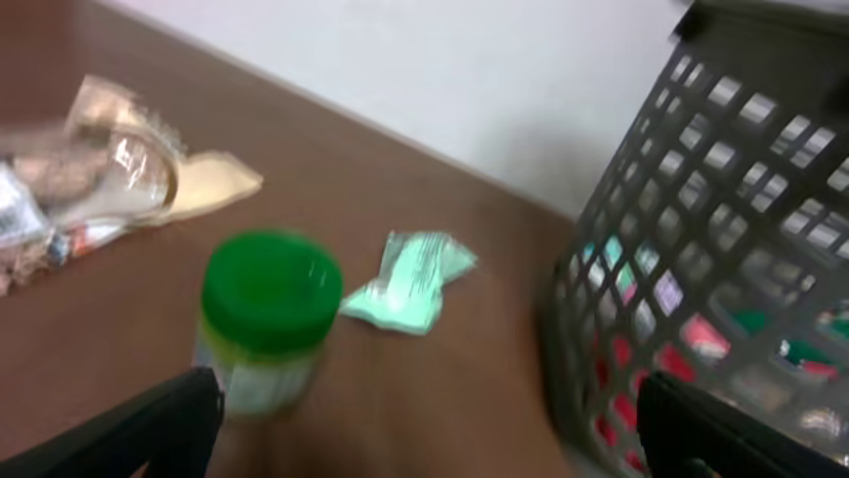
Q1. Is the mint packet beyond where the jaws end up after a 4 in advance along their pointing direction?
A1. Yes

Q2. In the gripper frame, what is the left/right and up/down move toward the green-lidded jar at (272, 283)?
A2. You'd move 2.9 in to the left and 1.5 in down.

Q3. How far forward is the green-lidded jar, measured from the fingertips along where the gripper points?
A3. The green-lidded jar: 4.2 in.

